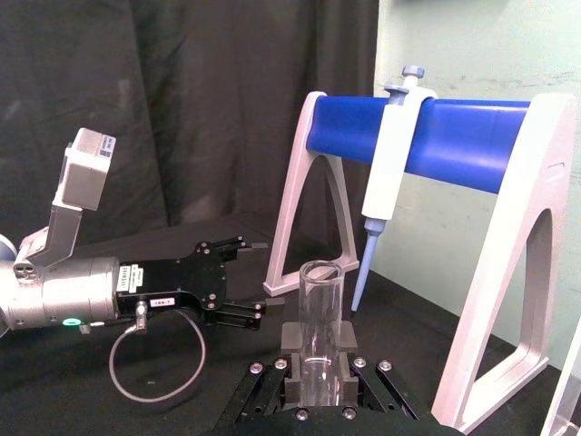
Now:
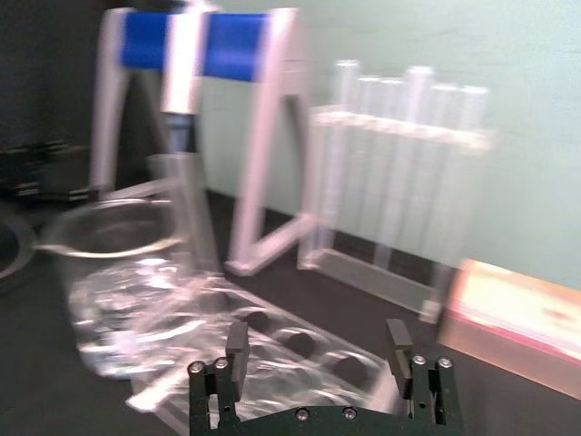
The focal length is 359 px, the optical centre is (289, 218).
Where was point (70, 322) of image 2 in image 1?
out of view
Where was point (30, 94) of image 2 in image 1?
[222, 164]
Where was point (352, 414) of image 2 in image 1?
on the gripper
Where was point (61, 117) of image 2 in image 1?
[244, 183]
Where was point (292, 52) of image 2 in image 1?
[558, 153]
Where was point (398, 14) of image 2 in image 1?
out of view
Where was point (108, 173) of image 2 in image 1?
[283, 257]
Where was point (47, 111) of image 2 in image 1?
[234, 178]
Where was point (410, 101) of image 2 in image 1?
out of view
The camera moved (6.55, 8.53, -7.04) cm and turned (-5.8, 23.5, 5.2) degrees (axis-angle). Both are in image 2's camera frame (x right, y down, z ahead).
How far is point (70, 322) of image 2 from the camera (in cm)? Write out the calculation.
Match in image 1: out of view, so can't triangulate
Estimated depth ≈ 33.3 cm
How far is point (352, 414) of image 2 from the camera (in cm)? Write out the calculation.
Match in image 1: it moves with the camera, so can't triangulate
Estimated depth ≈ 10.5 cm
